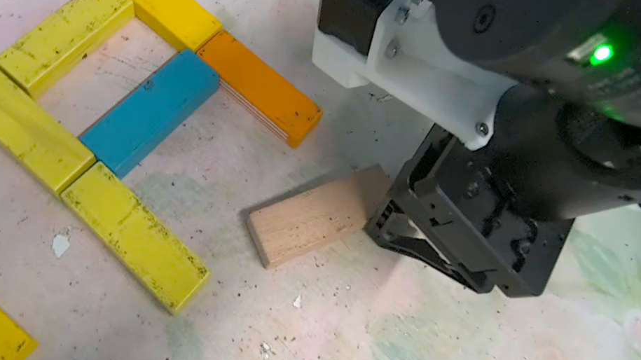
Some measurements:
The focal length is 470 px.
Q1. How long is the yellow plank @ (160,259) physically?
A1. Approximately 8.9cm.

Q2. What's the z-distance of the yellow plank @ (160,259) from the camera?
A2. 25.3cm from the camera.

